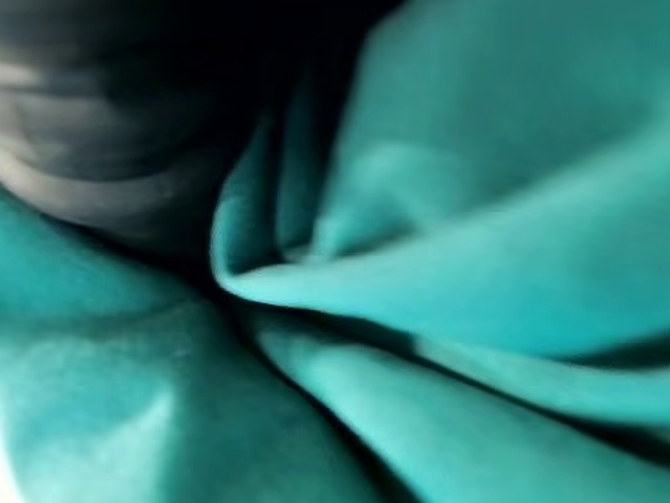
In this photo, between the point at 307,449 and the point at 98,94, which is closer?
the point at 307,449

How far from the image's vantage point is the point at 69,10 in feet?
0.300

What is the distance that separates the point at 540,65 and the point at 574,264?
1.80 inches

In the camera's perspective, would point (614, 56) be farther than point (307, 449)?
Yes

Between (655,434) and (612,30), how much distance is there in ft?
0.269

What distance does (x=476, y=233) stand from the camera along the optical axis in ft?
0.282

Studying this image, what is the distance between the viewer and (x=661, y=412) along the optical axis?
0.078 metres

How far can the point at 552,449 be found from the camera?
0.082m

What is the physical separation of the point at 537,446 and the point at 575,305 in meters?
0.029

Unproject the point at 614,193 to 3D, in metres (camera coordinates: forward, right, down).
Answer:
(0.077, 0.050, -0.010)

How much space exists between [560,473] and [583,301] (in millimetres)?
34

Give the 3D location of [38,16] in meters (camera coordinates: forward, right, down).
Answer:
(0.092, -0.059, -0.046)

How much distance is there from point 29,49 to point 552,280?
0.384 ft

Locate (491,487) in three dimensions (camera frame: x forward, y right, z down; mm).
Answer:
(78, 30, 45)

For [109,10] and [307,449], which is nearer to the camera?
[307,449]

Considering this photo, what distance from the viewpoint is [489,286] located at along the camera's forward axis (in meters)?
0.084

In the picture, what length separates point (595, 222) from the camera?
0.079m

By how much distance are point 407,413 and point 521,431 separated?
0.034 m

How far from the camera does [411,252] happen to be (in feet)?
0.247

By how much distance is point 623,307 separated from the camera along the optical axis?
0.080 metres

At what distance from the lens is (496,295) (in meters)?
0.085
